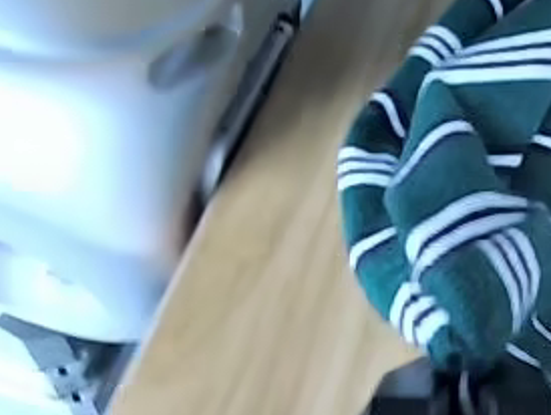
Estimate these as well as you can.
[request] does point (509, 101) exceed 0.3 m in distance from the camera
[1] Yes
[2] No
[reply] [2]
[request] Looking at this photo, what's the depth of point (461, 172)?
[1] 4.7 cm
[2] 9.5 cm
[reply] [2]
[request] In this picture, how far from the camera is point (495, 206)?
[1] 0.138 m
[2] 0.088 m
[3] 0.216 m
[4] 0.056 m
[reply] [2]
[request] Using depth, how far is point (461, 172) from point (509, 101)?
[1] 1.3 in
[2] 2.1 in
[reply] [1]
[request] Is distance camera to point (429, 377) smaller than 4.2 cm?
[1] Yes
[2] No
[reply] [2]
